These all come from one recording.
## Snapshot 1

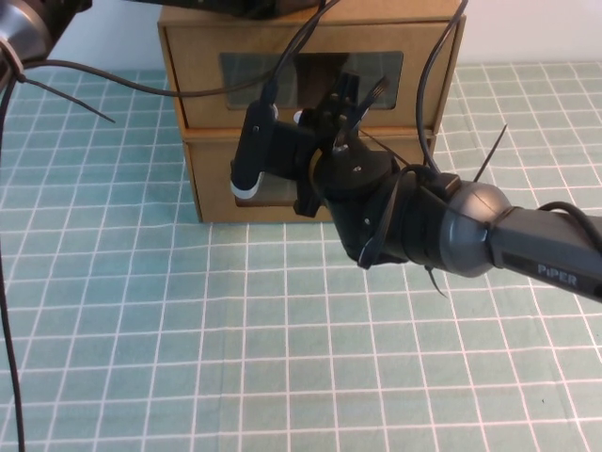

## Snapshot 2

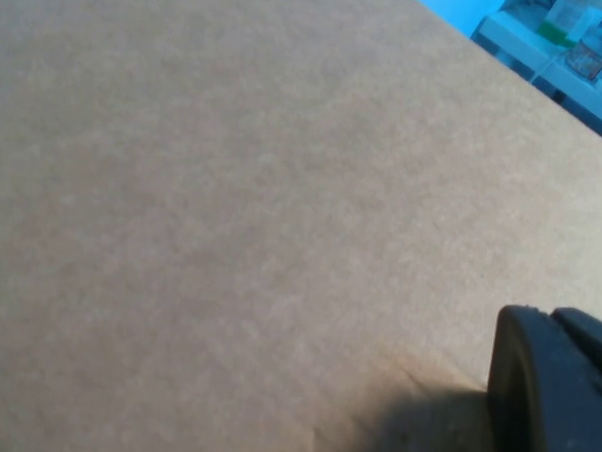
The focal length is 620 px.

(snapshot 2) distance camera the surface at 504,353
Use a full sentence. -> From the lens, the surface at 504,353 is about 109 mm away.
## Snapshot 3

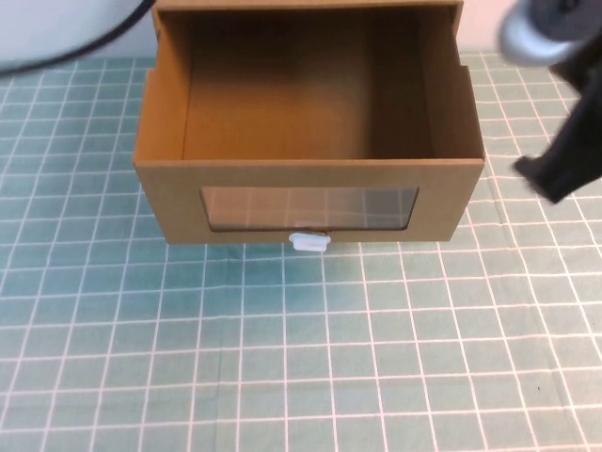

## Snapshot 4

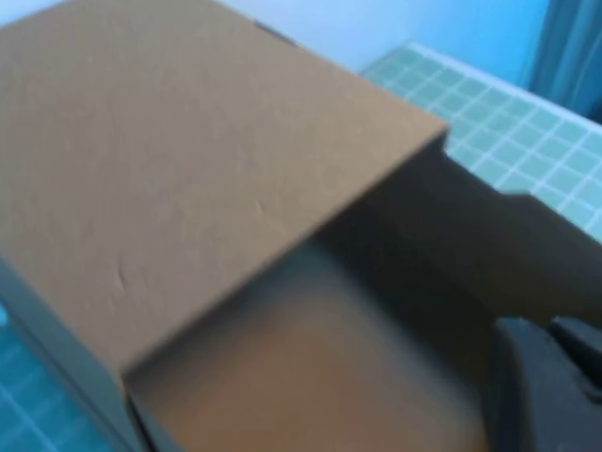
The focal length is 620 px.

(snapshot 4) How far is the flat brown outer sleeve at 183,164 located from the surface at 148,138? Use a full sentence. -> The actual distance between the flat brown outer sleeve at 183,164 and the surface at 148,138 is close to 37 mm.
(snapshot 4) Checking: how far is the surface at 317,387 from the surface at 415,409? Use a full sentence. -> The surface at 317,387 and the surface at 415,409 sit about 83 mm from each other.
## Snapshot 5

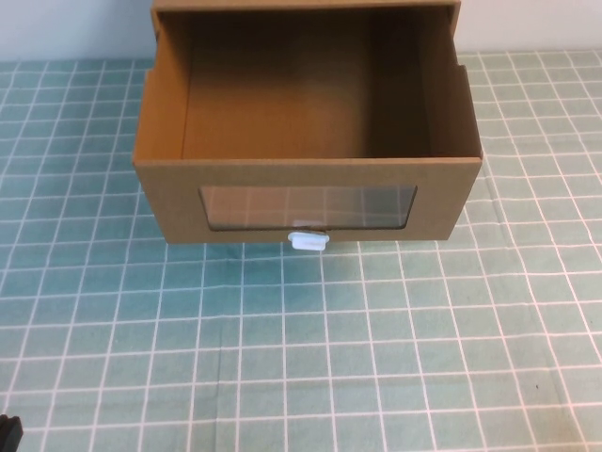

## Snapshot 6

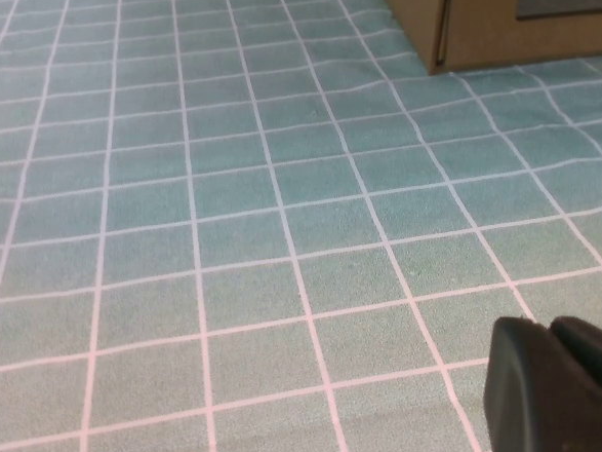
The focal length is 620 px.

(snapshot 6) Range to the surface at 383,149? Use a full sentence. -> The distance between the lens and the surface at 383,149 is 375 mm.
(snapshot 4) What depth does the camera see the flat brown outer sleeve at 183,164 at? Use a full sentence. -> The distance from the camera to the flat brown outer sleeve at 183,164 comes out to 397 mm.
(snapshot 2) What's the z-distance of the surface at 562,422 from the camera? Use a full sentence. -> The z-distance from the camera to the surface at 562,422 is 79 mm.
